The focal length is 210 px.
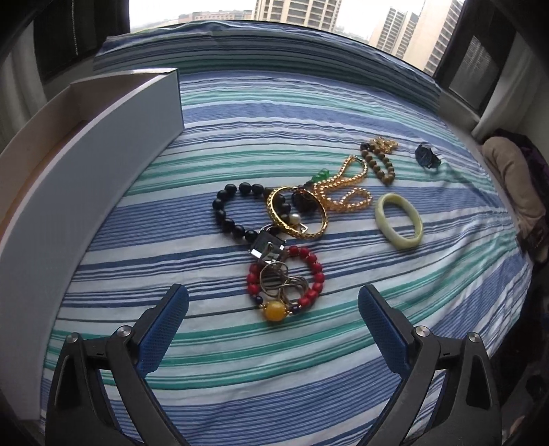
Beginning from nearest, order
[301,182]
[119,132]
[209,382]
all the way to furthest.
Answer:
[209,382], [119,132], [301,182]

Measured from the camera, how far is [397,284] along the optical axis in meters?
0.197

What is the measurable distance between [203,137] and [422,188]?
36.2 centimetres

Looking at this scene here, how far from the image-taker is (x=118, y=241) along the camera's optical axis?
17.7cm

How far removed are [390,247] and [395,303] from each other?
6.7cm

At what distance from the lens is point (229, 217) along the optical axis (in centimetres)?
20.1

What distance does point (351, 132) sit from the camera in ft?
1.096

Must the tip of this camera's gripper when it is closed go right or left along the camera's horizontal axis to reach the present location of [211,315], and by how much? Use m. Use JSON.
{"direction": "left", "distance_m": 0.051}

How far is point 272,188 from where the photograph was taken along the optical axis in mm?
227

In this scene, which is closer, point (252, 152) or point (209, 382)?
point (209, 382)

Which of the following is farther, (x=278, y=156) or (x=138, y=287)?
(x=278, y=156)

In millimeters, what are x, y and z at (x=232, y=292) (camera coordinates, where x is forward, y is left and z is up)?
(174, 35, -56)

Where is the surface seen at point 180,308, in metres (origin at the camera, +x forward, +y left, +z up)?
(0.103, 0.051, -0.045)

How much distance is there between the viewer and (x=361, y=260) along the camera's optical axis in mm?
208

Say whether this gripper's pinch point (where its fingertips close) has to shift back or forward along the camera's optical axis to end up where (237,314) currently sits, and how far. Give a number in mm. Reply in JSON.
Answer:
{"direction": "forward", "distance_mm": 35}

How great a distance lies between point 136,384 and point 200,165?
242 mm

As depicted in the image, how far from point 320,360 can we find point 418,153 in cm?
40.7

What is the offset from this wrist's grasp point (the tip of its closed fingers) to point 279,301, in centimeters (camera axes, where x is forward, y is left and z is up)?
(4.1, -0.6, -2.7)

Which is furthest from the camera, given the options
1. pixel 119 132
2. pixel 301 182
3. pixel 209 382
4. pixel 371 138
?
pixel 371 138

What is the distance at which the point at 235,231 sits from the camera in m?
0.197

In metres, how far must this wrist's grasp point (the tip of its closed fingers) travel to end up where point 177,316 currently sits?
0.062

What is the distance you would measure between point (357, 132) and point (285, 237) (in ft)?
0.868

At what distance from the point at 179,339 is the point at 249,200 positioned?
0.508 feet

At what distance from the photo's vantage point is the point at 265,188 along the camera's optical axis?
0.228 metres

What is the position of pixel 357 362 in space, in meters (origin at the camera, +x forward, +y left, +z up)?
(0.153, -0.077, -0.124)

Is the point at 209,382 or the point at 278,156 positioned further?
the point at 278,156

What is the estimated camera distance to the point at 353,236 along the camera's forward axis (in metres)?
0.222
